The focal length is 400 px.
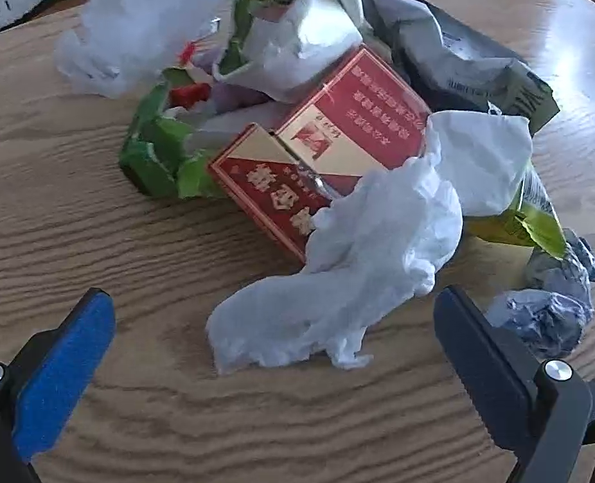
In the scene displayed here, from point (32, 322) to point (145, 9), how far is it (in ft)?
0.517

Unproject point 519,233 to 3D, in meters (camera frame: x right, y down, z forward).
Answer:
(0.090, 0.000, 0.142)

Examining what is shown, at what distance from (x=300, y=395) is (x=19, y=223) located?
0.168 meters

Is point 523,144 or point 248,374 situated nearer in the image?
point 523,144

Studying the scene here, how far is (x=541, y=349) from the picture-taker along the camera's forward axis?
0.133 meters

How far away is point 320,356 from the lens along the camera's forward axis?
0.155 metres

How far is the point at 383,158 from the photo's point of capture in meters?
0.153

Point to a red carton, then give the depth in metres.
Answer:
(320, 148), 0.149 metres

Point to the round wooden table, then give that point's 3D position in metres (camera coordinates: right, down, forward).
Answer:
(12, 212), at (-0.159, -0.010, 0.180)

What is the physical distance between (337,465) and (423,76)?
0.168 m

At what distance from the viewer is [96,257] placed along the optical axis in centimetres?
17.1

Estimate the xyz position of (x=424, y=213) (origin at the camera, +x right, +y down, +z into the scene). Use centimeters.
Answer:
(3.8, -0.8, 11.4)

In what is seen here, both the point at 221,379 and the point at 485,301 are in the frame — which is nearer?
the point at 221,379

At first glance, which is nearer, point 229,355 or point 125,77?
point 229,355

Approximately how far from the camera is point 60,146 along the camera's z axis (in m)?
0.208

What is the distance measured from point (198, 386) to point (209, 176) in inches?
3.44

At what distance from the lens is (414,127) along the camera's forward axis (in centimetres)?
15.8

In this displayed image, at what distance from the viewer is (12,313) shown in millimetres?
151

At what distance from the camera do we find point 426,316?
0.166m
